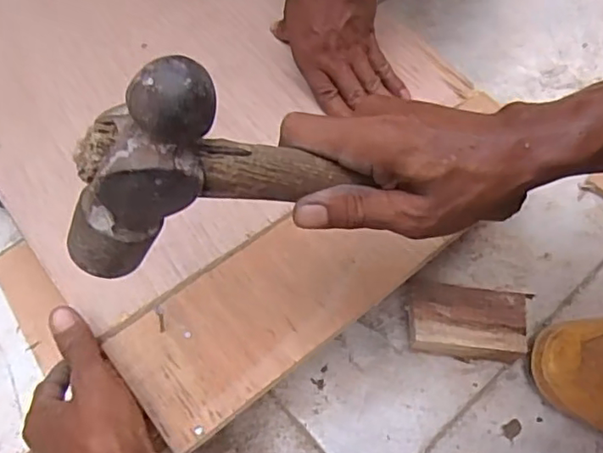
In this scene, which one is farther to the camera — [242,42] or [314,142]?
[242,42]

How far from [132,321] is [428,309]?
0.247 meters

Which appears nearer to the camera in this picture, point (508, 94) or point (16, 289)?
point (16, 289)

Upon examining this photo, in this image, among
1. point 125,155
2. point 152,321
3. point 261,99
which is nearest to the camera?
point 125,155

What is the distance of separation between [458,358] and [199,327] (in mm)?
242

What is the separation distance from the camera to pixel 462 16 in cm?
72.0

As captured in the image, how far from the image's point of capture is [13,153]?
0.480 metres

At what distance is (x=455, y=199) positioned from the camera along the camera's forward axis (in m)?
0.284

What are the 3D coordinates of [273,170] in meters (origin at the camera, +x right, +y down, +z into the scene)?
(-0.013, -0.026, 0.274)

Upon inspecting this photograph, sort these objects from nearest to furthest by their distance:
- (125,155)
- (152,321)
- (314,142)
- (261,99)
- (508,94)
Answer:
(125,155) → (314,142) → (152,321) → (261,99) → (508,94)

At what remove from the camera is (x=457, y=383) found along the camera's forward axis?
0.516m

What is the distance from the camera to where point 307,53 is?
1.649ft

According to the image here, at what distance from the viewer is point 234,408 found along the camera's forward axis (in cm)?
38.9

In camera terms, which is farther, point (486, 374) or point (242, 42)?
point (242, 42)

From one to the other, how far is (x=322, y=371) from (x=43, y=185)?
281 mm

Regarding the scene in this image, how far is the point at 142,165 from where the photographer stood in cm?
23.1

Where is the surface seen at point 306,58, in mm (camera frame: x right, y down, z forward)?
(4, -145, 506)

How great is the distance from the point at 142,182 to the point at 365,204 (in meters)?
0.109

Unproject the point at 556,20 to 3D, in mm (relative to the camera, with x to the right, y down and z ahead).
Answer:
(315, -254, 723)

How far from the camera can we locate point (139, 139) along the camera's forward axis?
9.14 inches

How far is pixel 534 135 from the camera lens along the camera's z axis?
11.52 inches

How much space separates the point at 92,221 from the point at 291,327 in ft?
0.645

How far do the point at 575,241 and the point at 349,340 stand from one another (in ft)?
0.823
